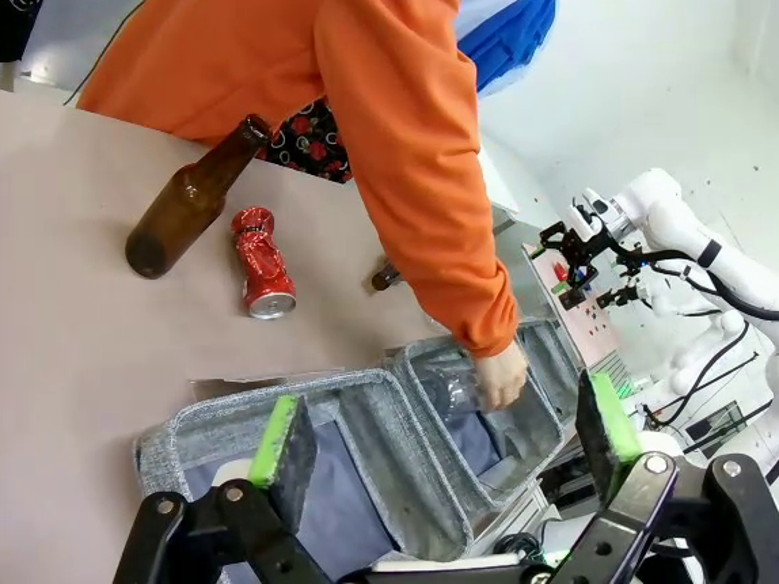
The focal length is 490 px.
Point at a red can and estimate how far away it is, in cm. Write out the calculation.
Location: (259, 264)
Edge pixels: (255, 206), (272, 318)
Span in the image = sqrt((272 - 255)^2 + (318 - 206)^2) = 113 px
Real span ≈ 12.7 cm
Distance from the camera = focal length * real span / span in the image = 490 * 12.7 / 113 = 55.1 cm
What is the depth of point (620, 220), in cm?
92.0
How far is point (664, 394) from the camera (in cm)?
191.8
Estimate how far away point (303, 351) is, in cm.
54.8
